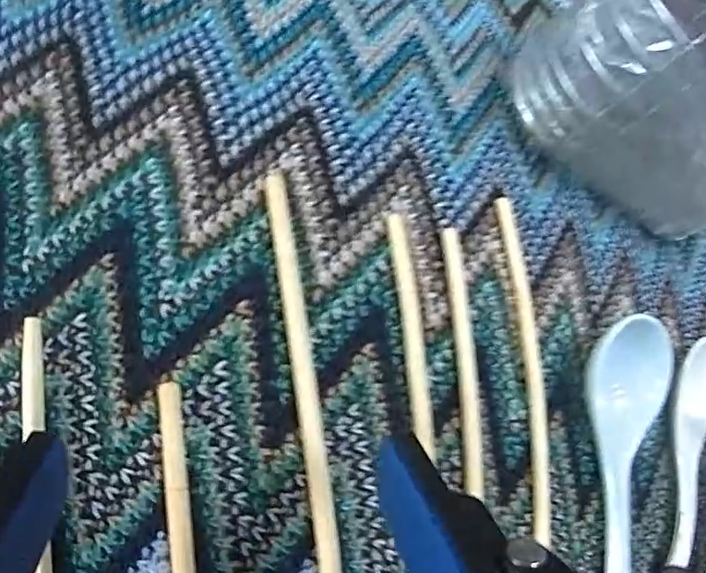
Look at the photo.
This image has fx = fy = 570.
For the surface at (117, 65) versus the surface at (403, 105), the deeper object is the surface at (403, 105).
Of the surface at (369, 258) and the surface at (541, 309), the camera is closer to the surface at (369, 258).
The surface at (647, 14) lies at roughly 18 cm from the camera.
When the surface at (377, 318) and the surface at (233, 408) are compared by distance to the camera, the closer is the surface at (233, 408).
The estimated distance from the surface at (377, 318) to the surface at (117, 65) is 12 cm.
